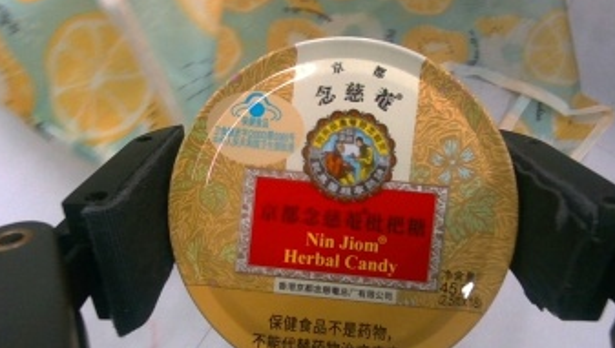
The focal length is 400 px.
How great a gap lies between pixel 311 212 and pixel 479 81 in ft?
0.789

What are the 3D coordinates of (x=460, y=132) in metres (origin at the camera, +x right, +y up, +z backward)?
(0.028, 0.008, -0.072)

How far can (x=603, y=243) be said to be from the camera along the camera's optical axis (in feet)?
0.209

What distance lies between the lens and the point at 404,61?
7.2 centimetres

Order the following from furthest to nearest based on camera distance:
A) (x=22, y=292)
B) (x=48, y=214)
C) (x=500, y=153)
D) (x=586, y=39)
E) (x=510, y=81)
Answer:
(x=586, y=39), (x=510, y=81), (x=48, y=214), (x=500, y=153), (x=22, y=292)

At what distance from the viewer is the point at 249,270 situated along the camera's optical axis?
71 mm

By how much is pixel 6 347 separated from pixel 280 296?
0.131 ft

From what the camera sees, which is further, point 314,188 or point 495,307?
point 495,307

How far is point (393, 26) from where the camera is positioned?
0.914ft

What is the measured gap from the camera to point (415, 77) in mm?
72

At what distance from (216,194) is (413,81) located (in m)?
0.041

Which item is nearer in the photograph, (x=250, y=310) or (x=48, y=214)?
(x=250, y=310)

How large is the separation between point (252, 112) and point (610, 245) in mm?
64

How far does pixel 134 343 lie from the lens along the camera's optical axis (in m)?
0.181

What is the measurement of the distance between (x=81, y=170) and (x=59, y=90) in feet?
0.173

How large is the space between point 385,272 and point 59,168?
0.203 meters

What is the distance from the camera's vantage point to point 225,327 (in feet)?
0.235

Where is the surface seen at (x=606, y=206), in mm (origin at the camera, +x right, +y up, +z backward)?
(47, -5, -62)

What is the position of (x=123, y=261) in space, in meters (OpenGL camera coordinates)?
(-0.031, -0.015, -0.065)

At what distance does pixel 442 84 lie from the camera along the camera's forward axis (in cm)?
7.2

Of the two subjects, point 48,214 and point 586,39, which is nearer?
point 48,214

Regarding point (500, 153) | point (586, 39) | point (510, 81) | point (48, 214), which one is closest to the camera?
point (500, 153)

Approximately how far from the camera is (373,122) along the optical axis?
71mm
